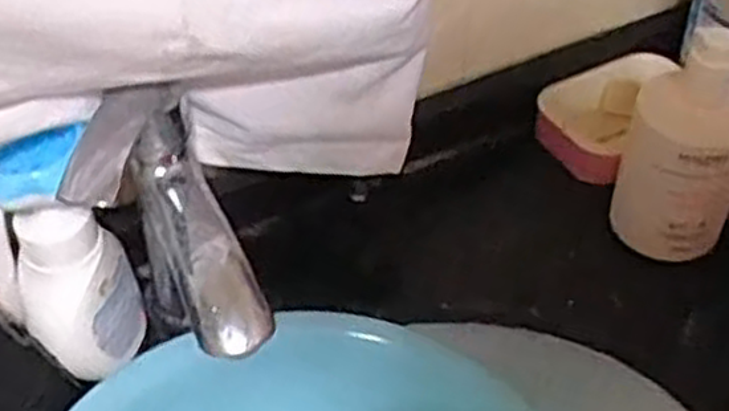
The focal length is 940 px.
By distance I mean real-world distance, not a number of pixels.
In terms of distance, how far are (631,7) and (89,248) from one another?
1.498ft

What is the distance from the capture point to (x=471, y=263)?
666mm

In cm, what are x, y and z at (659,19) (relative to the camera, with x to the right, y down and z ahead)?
(23.7, -15.0, 76.0)

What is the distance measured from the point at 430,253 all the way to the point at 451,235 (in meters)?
0.023

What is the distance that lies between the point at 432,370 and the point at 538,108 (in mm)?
227

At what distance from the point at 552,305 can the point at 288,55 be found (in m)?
0.265

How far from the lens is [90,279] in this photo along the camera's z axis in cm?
55.1

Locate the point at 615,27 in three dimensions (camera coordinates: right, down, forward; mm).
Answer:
(198, -141, 744)

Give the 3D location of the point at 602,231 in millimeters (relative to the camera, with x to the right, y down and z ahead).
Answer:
(169, 18, 674)

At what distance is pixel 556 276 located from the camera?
2.174 feet

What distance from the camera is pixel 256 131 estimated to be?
58.8 cm

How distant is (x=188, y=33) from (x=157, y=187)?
0.355 ft

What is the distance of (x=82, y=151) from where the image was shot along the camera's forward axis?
0.478 meters

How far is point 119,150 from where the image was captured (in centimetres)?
48.8

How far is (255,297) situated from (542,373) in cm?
21.6

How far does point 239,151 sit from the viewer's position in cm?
59.6

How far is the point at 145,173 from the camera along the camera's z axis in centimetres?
54.0

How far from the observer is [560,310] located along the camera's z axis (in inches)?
25.50
